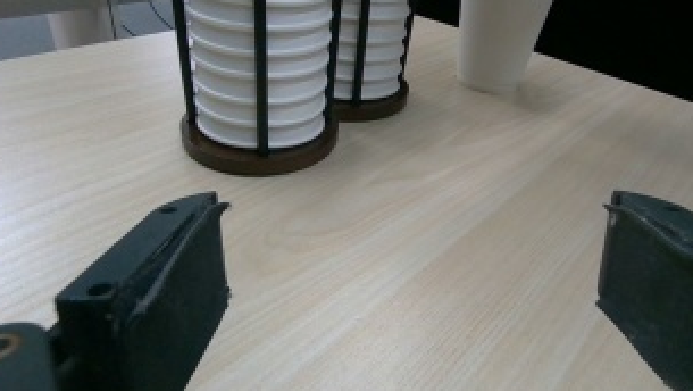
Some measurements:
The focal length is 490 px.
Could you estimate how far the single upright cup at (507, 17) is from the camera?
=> 37.9 centimeters
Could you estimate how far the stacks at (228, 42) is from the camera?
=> 25.5 centimeters
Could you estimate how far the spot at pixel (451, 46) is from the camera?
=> 52.6 centimeters
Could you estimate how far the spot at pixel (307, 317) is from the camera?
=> 21.6 centimeters
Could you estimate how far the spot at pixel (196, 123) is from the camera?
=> 30.1 centimeters
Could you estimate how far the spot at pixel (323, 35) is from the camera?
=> 27.6 centimeters
